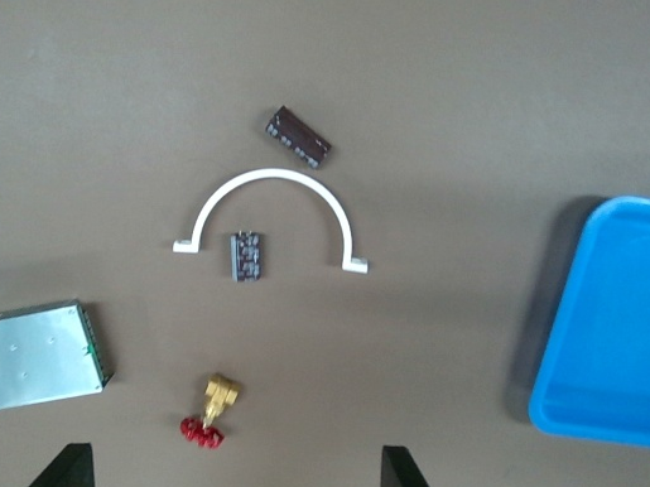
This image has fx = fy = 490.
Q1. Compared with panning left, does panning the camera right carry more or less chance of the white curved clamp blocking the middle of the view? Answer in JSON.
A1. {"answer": "less"}

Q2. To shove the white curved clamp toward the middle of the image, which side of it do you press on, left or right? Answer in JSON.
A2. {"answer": "left"}

